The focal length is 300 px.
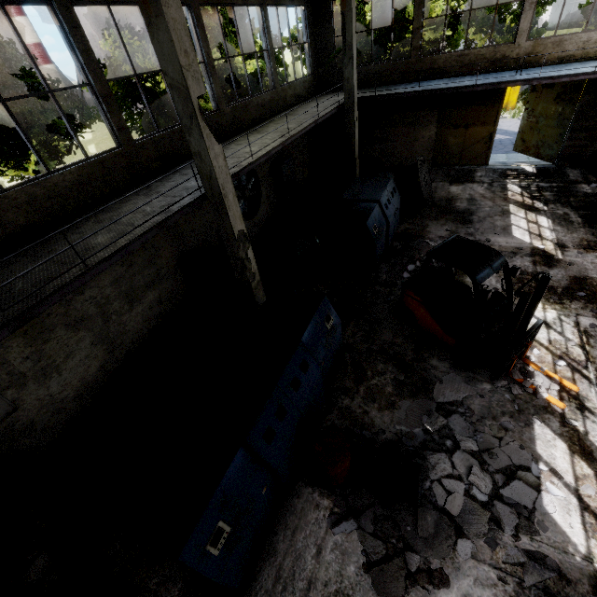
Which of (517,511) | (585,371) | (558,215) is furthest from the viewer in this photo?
(558,215)

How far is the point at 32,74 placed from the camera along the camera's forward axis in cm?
1638

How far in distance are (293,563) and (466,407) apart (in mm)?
4375

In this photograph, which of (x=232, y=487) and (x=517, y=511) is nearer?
(x=232, y=487)

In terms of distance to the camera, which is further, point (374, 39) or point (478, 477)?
point (374, 39)

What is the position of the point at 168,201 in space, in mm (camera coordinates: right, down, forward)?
(-2910, -2180, 6676)

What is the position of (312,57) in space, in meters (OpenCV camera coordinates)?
(0.74, -12.27, 15.20)

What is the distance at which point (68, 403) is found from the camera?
23.8ft

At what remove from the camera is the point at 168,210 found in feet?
20.4

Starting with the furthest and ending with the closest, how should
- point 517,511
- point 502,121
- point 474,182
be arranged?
point 502,121 > point 474,182 > point 517,511

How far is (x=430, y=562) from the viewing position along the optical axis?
179 inches

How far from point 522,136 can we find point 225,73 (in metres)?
16.1

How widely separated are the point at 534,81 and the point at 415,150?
5.72 m

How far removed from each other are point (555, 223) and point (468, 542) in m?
11.2

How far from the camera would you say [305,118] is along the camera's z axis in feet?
37.9

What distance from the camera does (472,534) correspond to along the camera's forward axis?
4727mm

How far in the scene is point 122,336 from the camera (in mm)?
8258

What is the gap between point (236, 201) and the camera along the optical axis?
7031 millimetres

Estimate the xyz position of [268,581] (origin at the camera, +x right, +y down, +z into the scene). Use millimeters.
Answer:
(-474, 4427, 4668)

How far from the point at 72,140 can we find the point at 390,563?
25.1 metres

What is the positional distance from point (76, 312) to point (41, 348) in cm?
100

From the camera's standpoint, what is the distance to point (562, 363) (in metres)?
6.65

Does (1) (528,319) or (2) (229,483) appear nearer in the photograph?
(2) (229,483)
